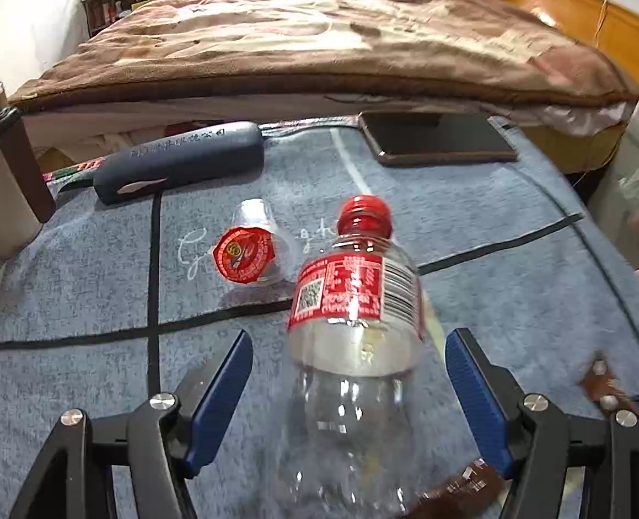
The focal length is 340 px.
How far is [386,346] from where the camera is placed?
3.75 inches

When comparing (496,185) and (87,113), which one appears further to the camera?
(87,113)

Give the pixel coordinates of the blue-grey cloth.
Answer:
(77, 306)

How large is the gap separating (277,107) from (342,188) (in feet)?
1.19

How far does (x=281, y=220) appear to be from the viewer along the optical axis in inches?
8.98

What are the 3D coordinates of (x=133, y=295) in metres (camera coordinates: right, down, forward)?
(-0.116, 0.023, 0.189)

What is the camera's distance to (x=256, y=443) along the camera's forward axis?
0.14 metres

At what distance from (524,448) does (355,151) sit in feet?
0.86

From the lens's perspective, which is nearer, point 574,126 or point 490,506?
point 490,506

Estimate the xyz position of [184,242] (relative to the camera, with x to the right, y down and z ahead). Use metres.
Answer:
(-0.091, -0.010, 0.215)

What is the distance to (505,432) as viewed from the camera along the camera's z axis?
2.53 inches

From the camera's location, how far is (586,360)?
158 millimetres

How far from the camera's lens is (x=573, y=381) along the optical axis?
0.496 feet

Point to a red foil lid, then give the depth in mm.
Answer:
[245,251], 186 mm

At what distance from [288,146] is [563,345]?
0.26 metres

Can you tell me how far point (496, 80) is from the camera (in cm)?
62.8

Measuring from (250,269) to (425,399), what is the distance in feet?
0.39

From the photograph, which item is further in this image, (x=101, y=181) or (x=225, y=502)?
(x=101, y=181)

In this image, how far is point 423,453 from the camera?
0.14 m

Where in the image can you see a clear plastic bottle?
(353, 306)
